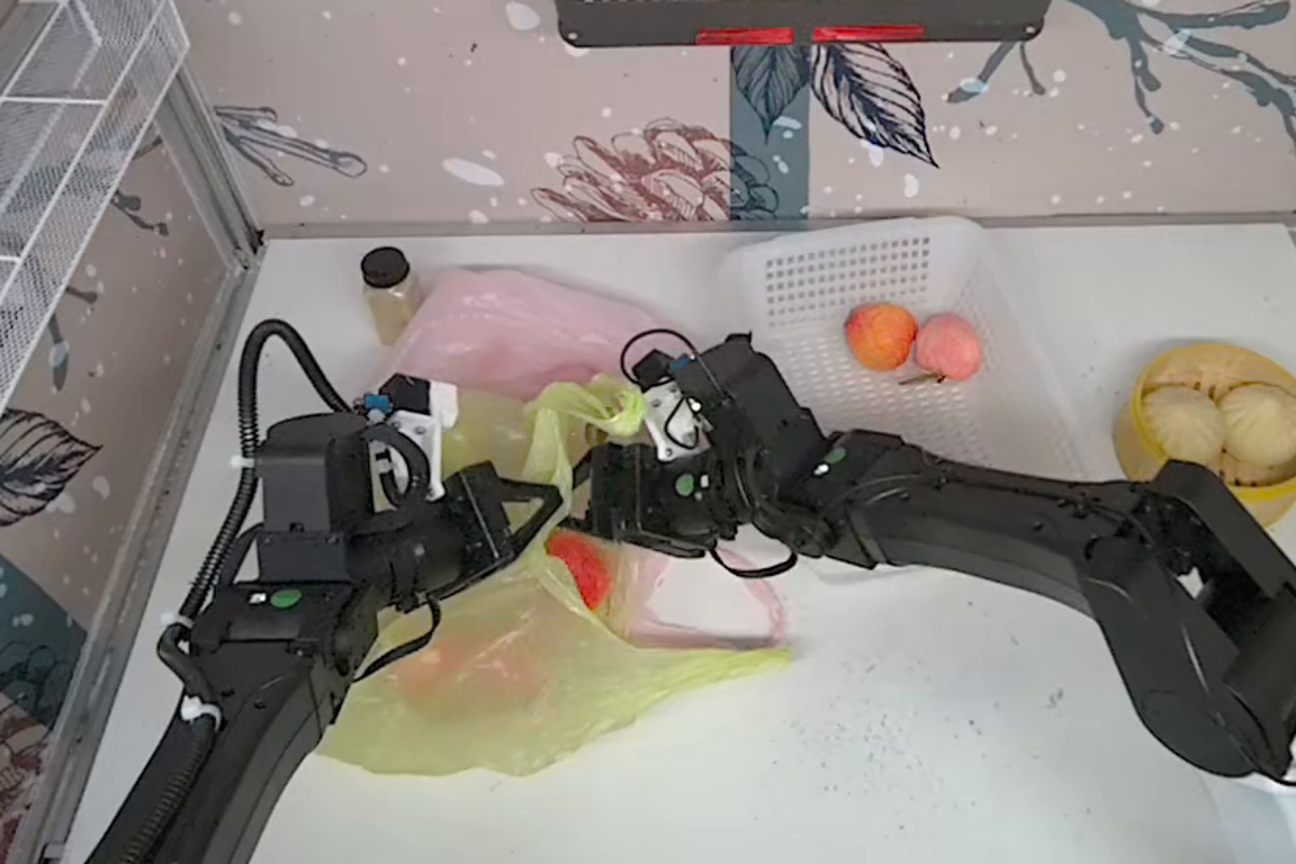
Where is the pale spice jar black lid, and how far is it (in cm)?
(385, 270), 106.8 cm
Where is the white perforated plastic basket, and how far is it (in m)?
(794, 285), 1.103 m
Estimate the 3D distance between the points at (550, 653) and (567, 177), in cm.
58.5
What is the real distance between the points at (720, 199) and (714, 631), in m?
0.508
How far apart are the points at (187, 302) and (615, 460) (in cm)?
62.4
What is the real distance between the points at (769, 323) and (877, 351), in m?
0.117
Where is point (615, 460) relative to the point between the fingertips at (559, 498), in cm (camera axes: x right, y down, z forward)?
4.2, -2.8, -0.8
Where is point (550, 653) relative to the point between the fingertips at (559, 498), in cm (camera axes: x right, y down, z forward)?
-0.3, 10.6, -2.2
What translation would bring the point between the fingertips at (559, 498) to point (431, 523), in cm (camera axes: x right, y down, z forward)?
-6.7, 0.0, -10.2
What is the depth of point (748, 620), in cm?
94.7
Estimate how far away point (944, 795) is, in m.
0.850
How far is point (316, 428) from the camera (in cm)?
67.5
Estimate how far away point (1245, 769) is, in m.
0.529
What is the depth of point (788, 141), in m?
1.215
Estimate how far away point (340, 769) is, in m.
0.794
